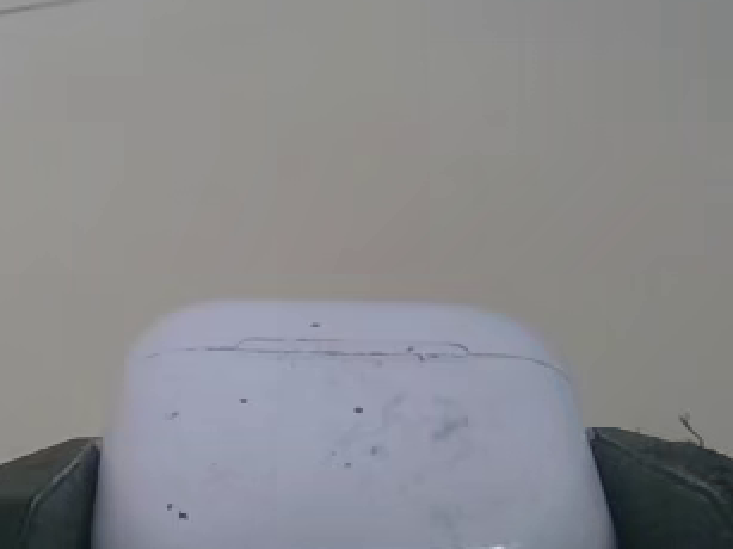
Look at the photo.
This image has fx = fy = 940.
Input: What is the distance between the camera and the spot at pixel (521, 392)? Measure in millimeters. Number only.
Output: 95
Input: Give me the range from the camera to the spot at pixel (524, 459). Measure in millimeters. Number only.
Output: 89
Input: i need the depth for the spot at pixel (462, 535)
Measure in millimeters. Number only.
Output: 82
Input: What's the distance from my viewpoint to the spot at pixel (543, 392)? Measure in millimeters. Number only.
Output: 96
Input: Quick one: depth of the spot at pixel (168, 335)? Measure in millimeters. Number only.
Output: 97
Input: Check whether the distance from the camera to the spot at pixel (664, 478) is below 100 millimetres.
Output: yes
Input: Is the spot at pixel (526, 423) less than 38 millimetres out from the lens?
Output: no
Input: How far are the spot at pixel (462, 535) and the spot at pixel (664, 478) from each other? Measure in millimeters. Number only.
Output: 19
